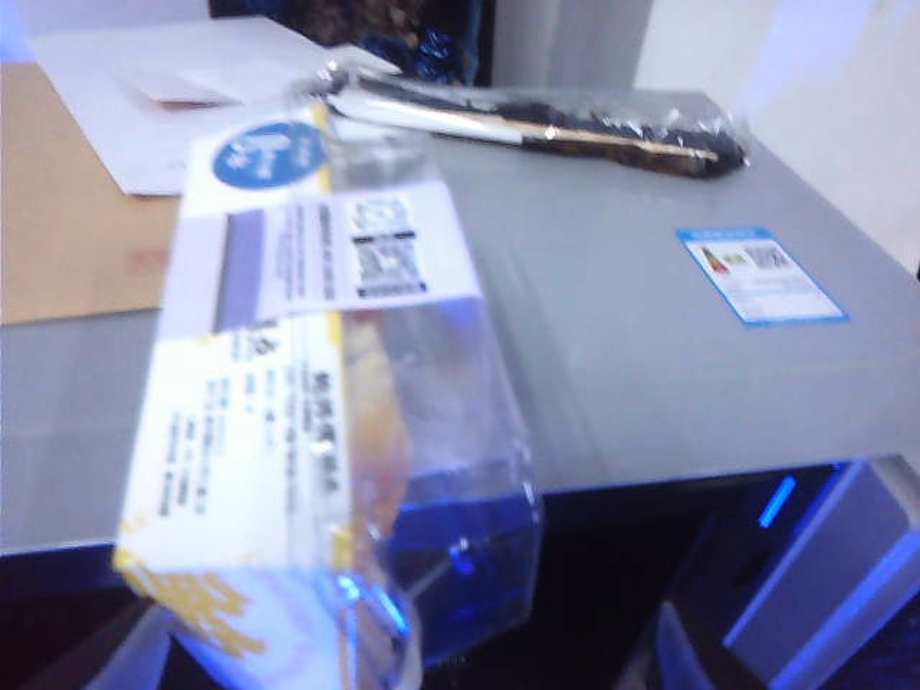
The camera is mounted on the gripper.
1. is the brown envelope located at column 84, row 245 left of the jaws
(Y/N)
Y
